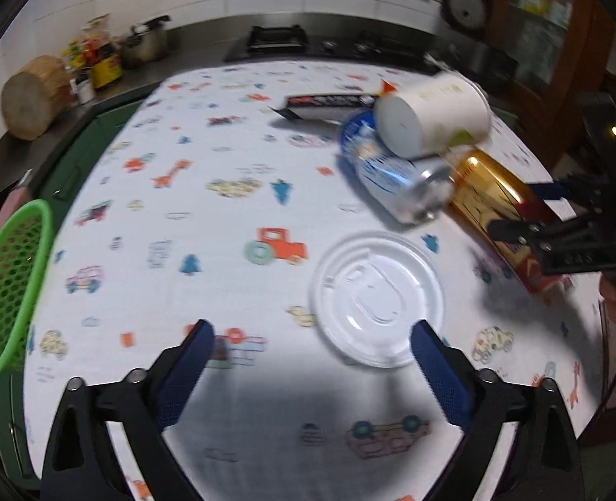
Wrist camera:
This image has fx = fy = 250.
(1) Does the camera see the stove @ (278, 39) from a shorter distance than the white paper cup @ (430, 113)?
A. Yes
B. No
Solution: B
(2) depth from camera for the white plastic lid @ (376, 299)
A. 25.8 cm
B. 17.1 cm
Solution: B
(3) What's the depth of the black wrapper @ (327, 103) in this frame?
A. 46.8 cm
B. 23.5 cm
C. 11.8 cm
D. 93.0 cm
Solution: B
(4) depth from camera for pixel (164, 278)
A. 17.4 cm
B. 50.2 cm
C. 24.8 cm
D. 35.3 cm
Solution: A
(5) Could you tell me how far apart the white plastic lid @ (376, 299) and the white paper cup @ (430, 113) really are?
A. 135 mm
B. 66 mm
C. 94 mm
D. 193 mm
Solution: A
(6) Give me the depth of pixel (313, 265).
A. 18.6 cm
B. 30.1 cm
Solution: A
